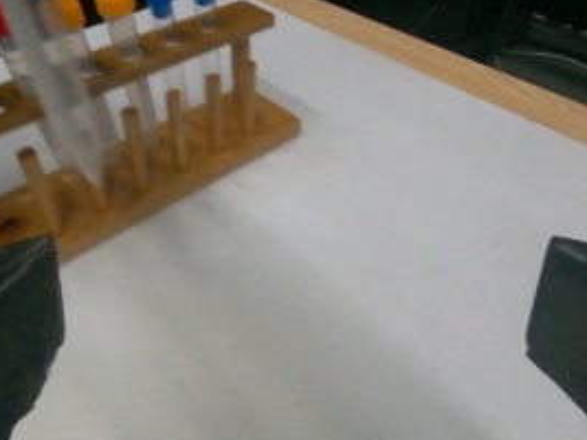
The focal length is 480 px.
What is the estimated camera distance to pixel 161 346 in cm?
24.1

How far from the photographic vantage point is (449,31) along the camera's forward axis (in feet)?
5.11

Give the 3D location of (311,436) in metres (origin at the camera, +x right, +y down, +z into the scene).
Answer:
(0.007, 0.098, 0.216)

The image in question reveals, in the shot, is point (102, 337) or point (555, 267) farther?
point (102, 337)

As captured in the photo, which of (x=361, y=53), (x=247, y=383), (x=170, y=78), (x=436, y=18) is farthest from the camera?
(x=436, y=18)

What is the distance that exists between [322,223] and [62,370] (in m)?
0.17

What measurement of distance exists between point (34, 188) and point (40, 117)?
3.8 centimetres

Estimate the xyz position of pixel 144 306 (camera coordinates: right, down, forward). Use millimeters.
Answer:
(-83, 48, 257)

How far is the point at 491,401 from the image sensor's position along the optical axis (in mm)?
236

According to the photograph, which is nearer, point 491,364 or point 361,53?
point 491,364

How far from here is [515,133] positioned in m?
0.40

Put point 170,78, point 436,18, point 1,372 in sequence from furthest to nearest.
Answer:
point 436,18
point 170,78
point 1,372

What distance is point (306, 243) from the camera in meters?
0.30

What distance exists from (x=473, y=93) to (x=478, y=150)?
0.404ft

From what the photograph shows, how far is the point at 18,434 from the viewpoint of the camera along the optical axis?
0.669 ft

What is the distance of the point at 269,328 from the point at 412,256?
0.10 metres

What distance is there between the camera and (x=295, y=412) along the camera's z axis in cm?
22.3

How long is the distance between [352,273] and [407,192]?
0.280ft

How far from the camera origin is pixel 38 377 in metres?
0.07

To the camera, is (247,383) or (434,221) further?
(434,221)

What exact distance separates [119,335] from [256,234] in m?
0.10

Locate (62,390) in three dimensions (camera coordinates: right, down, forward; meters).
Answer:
(-0.112, 0.083, 0.220)

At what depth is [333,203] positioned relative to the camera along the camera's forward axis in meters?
0.33
